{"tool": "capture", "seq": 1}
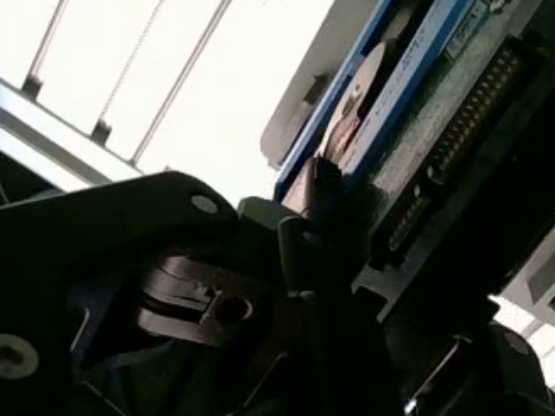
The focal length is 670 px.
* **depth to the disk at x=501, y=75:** 109 mm
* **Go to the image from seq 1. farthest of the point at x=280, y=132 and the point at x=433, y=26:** the point at x=280, y=132
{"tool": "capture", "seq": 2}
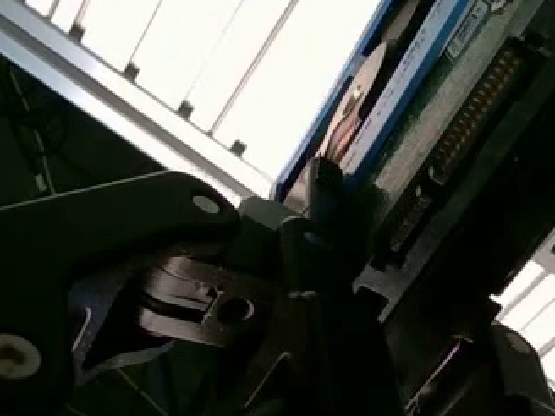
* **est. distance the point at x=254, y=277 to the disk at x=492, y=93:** 51 mm
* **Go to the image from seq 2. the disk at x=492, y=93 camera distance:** 114 mm
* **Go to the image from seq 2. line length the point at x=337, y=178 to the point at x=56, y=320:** 101 mm
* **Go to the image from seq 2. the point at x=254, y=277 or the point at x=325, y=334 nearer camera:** the point at x=325, y=334
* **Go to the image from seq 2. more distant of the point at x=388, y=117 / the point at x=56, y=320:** the point at x=388, y=117
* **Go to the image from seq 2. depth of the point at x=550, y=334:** 427 mm
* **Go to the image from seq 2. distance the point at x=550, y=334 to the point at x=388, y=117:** 330 mm
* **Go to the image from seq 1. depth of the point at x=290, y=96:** 318 mm
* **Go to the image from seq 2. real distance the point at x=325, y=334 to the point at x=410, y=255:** 39 mm
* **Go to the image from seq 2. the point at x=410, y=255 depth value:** 126 mm
